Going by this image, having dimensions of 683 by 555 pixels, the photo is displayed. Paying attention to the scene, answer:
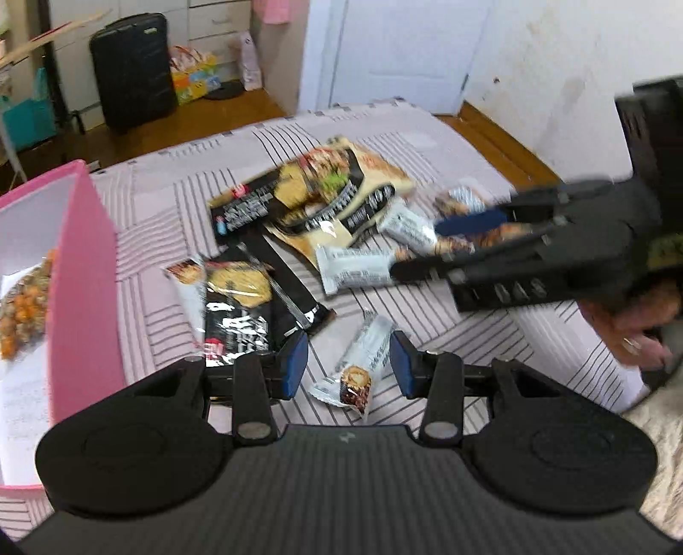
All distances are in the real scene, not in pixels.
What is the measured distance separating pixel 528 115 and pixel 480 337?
5.037ft

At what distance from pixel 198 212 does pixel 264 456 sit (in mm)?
338

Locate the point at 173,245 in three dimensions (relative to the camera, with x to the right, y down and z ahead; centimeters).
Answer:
(-18.4, -1.9, 30.8)

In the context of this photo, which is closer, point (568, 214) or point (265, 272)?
point (568, 214)

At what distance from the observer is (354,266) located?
285mm

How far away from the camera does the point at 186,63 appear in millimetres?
1229

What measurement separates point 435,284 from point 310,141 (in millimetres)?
282

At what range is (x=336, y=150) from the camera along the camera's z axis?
36.2 centimetres

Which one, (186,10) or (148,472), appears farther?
(186,10)

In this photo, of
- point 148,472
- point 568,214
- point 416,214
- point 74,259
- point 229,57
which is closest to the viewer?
point 148,472

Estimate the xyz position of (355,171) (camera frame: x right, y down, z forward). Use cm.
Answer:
(1.2, -10.2, 34.4)

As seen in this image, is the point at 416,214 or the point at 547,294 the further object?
the point at 416,214

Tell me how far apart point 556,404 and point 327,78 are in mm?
1415

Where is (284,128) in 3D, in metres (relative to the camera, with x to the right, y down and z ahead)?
(-0.098, -0.217, 0.478)

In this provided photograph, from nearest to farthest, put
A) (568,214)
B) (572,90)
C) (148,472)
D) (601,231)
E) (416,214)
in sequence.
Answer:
1. (148,472)
2. (601,231)
3. (568,214)
4. (416,214)
5. (572,90)

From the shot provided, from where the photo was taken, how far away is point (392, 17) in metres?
1.055

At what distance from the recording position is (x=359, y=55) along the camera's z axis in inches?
45.89

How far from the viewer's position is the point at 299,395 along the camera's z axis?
237 mm

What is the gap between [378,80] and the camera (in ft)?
4.296

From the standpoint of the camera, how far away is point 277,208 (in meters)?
0.301

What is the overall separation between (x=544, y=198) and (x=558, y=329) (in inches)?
8.24

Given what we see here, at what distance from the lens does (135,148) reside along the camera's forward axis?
3.632 feet

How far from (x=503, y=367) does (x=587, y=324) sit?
13.60 inches
